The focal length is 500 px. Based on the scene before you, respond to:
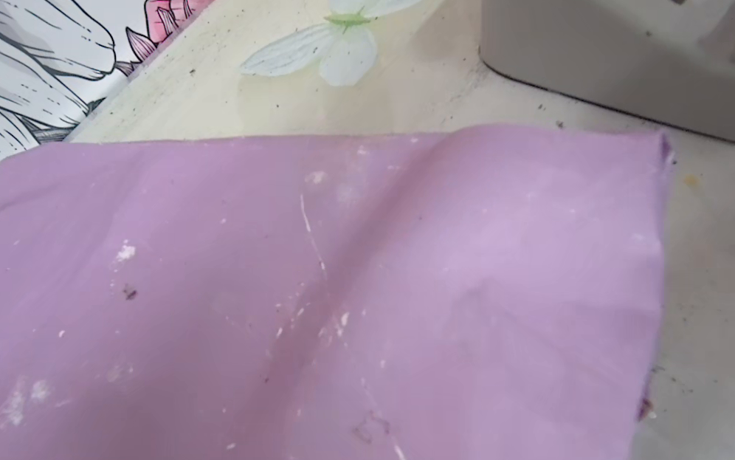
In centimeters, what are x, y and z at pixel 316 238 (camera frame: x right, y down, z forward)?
(-1.3, 0.2, 12.0)

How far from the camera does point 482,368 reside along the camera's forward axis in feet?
0.279

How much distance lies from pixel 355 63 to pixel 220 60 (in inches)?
3.72

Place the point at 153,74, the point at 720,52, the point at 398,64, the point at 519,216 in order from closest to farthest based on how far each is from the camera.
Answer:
the point at 519,216 → the point at 720,52 → the point at 398,64 → the point at 153,74

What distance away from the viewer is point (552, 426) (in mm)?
78

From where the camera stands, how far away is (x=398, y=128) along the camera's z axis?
0.800 feet

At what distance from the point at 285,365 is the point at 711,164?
0.173 meters

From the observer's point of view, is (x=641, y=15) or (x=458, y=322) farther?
(x=641, y=15)

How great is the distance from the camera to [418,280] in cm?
9.7

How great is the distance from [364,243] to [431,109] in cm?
14.6

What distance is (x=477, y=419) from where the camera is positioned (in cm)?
8.1

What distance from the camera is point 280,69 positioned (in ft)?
0.971

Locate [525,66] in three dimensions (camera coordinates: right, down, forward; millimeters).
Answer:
(68, -65, 229)

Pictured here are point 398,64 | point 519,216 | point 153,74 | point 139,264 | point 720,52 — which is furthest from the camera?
point 153,74

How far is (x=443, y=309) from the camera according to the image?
0.092 meters

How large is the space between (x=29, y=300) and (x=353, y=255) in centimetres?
10.0

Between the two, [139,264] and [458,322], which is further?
[139,264]

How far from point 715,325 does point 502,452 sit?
119mm

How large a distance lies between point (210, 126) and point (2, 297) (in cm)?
16.1

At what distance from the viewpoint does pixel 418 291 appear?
0.096 meters

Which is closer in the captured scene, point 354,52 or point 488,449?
point 488,449

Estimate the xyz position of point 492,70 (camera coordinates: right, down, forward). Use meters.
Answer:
(0.057, -0.068, 0.246)

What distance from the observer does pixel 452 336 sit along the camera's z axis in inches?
3.52
